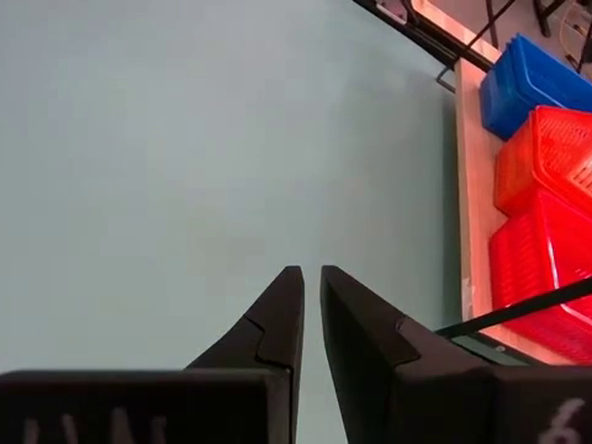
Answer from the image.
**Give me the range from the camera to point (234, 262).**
roughly 30.0 centimetres

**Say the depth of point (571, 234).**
roughly 36.6 centimetres

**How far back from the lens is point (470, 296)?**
roughly 33.8 centimetres

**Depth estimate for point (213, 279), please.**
roughly 28.6 centimetres

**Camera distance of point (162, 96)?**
roughly 34.3 centimetres

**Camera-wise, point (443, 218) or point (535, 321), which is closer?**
point (535, 321)

